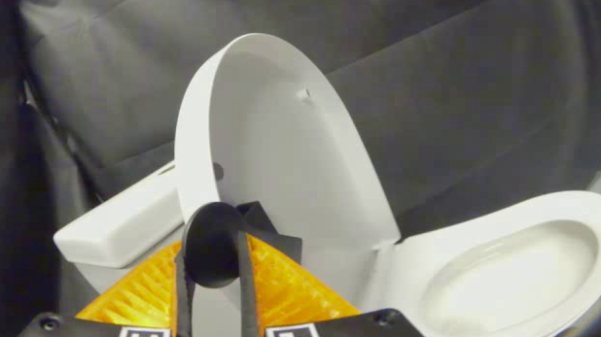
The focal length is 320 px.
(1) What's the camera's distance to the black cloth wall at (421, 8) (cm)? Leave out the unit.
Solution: 54.9
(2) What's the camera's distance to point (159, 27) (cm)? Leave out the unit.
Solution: 52.9
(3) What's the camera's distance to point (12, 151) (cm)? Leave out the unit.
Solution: 41.5
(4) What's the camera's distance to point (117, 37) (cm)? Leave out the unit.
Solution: 52.4
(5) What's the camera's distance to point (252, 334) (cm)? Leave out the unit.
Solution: 7.6
